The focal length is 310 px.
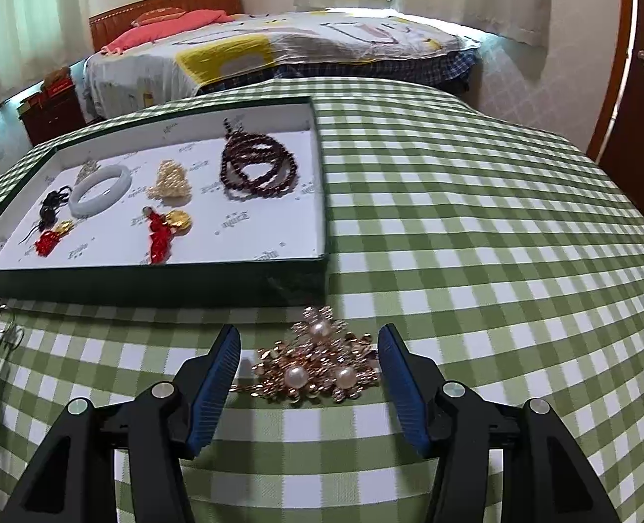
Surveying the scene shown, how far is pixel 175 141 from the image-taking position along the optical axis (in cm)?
27.7

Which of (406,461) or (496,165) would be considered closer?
(406,461)

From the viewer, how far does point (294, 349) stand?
12.6 cm

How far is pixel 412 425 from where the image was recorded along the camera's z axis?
0.07 metres

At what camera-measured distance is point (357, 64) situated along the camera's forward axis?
729mm

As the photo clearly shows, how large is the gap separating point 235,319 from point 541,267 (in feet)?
0.63

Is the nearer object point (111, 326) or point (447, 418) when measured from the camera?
point (447, 418)

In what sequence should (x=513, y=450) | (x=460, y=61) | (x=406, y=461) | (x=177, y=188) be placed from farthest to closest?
1. (x=460, y=61)
2. (x=177, y=188)
3. (x=406, y=461)
4. (x=513, y=450)

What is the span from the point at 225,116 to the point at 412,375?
28.2cm

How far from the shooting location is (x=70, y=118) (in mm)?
1368

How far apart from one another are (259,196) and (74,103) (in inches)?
86.96

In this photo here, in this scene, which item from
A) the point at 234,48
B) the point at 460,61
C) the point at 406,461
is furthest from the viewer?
the point at 460,61

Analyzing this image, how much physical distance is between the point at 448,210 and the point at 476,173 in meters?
0.07

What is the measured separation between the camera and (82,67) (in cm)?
135.2

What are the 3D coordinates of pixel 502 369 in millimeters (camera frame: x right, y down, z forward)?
(88, 53, 124)

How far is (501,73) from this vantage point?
1128 mm

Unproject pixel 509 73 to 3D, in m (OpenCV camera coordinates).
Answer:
(0.952, -0.931, 1.097)

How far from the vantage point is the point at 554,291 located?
15.3 cm

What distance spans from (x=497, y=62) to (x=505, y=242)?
5.094ft

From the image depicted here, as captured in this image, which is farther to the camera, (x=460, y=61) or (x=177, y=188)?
(x=460, y=61)

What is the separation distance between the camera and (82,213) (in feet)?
0.66

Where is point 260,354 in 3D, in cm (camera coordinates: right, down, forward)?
(-2.7, 4.2, 13.1)

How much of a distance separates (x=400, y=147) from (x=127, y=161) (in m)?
0.28
